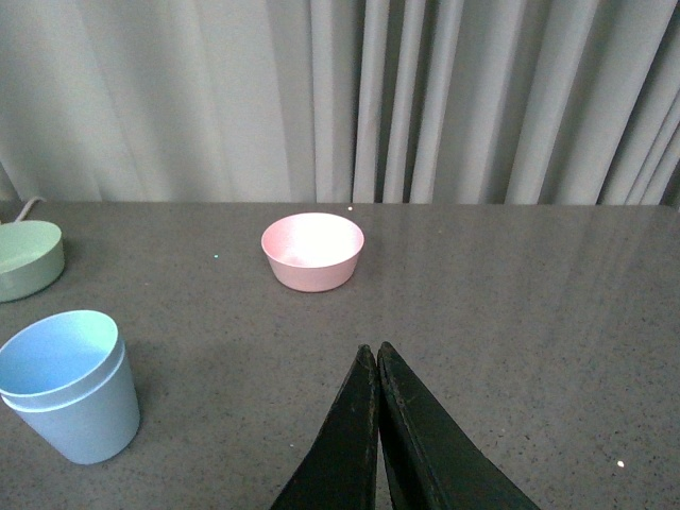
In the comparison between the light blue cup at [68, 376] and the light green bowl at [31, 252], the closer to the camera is the light blue cup.
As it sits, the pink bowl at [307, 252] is 4.5 cm tall.
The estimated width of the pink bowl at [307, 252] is 11.1 cm.
